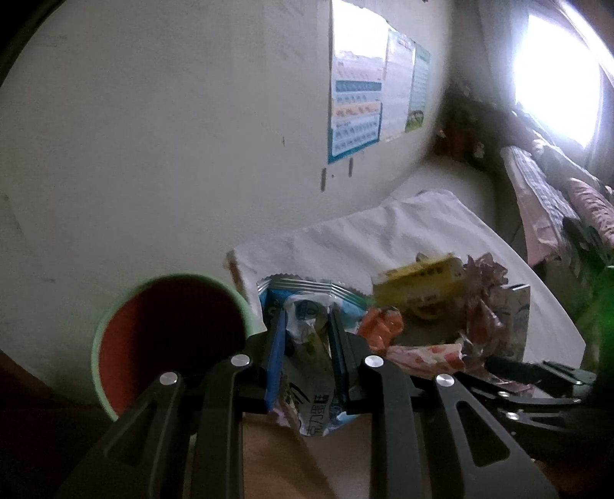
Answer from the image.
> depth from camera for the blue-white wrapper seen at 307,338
~10.5 cm
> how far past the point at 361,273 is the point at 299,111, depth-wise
~17.5 cm
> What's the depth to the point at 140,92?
~22.0 cm
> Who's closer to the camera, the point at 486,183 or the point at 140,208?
the point at 140,208
